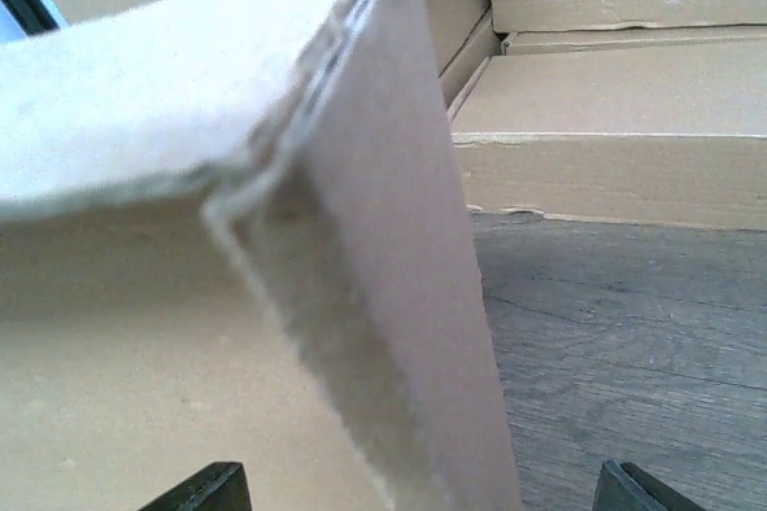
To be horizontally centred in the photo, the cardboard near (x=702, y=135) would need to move left.
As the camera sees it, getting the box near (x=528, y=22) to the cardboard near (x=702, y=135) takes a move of 53 mm right, 116 mm down and 113 mm back.
